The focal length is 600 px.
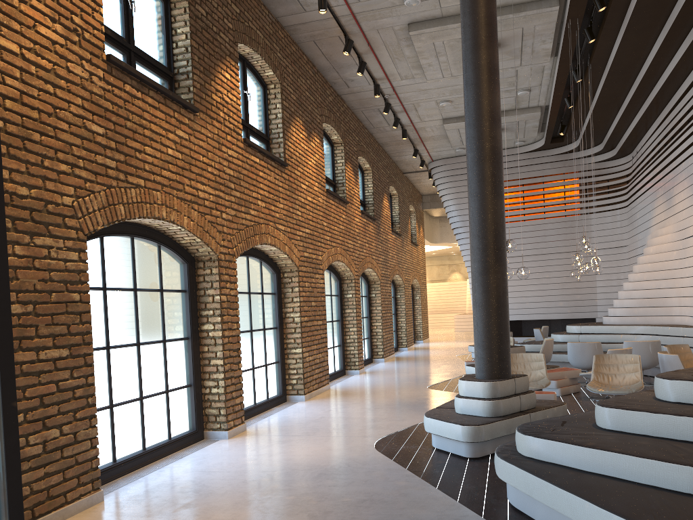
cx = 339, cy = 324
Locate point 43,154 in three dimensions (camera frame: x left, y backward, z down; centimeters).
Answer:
(225, -454, -129)

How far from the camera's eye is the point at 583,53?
36.6 ft

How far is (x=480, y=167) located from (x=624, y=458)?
3.52 m

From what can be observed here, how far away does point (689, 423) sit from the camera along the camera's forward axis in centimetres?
383

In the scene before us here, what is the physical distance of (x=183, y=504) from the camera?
4847mm

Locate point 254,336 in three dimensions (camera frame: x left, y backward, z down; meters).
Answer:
(1.29, -9.08, 0.19)

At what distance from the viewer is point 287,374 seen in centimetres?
1010

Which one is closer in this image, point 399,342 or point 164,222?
point 164,222

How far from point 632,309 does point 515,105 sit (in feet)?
18.1

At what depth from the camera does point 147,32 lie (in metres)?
6.45

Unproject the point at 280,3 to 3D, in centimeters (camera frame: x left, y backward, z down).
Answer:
(89, -897, -482)

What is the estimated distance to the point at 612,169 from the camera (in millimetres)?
17076

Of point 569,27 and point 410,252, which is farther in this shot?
point 410,252

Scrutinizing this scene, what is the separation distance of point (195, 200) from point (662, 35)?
8.10m

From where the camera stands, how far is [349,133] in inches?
538

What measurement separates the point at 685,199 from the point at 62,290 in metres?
10.8

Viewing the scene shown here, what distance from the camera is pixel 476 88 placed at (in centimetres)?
618

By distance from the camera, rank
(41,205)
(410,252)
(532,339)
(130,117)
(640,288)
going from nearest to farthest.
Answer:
(41,205) < (130,117) < (640,288) < (532,339) < (410,252)

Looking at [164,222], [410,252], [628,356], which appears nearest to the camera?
[164,222]

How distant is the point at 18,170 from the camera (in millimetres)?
4308

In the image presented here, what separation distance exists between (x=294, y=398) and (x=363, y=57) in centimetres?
637

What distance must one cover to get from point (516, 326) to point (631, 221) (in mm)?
4962

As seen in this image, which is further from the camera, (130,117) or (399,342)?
(399,342)
